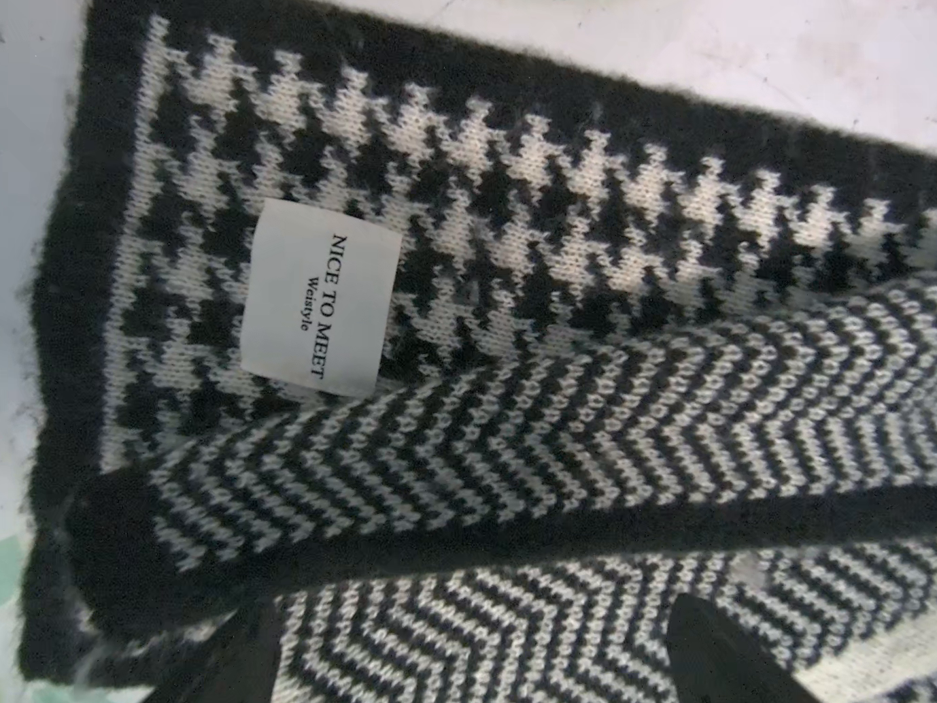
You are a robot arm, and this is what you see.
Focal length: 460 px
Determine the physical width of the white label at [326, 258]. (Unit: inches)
1.6 in

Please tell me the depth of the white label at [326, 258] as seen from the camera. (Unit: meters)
0.133 m

